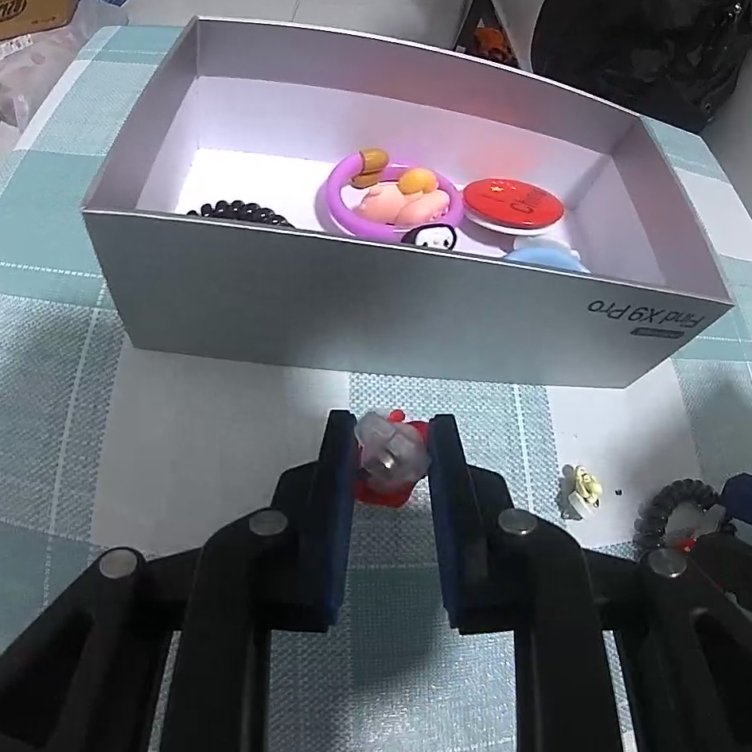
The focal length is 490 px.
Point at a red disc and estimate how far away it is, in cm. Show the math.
Location: (501, 200)
Edges: (463, 192), (563, 215)
Size in pixels = √((563 − 463)² + (215 − 192)²) = 103 px
True size ≈ 4.1 cm
Depth = focal length × true size ÷ size in pixels = 490 × 4.1 ÷ 103 = 19.5 cm
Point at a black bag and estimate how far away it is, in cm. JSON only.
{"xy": [656, 6], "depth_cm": 35.2}
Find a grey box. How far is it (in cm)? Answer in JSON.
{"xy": [250, 111], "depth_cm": 17.4}
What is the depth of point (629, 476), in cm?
15.7
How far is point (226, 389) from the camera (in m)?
0.14
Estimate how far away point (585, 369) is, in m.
0.16
